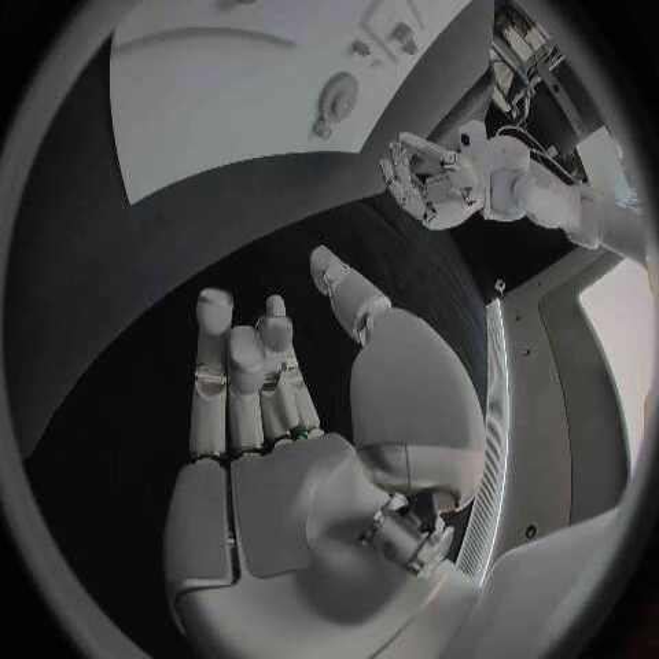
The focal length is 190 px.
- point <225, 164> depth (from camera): 6.1 inches
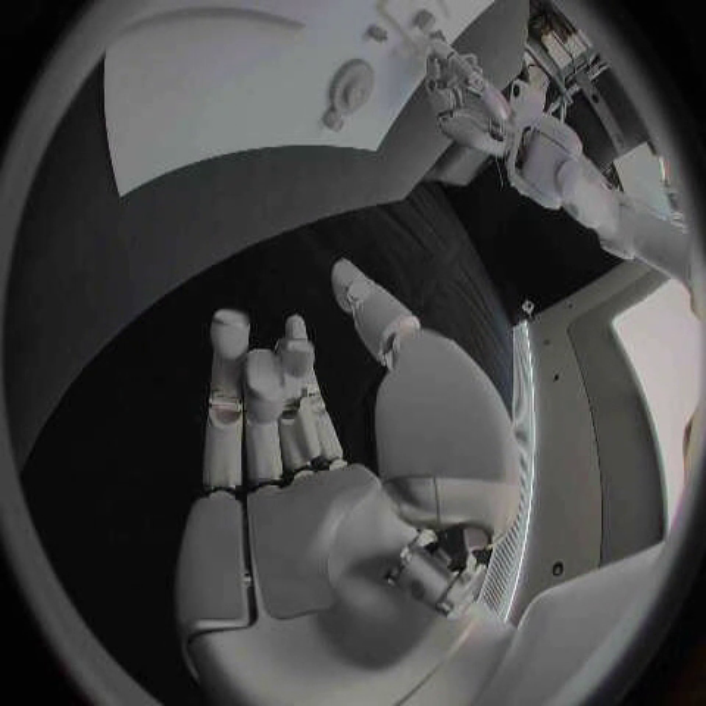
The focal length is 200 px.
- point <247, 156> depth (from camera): 6.4 inches
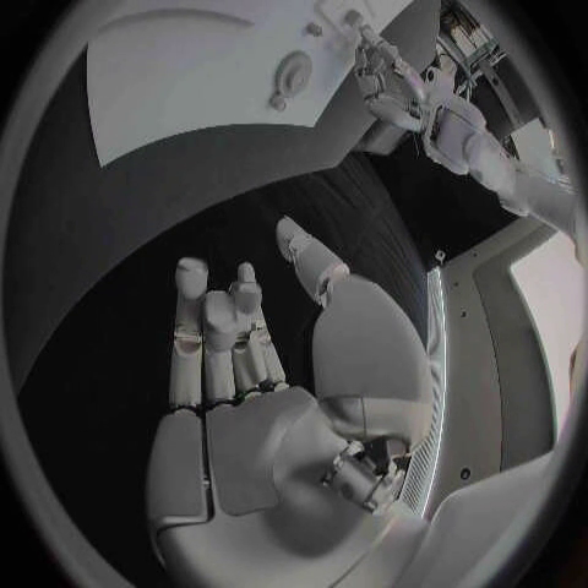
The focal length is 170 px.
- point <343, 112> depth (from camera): 13.1 inches
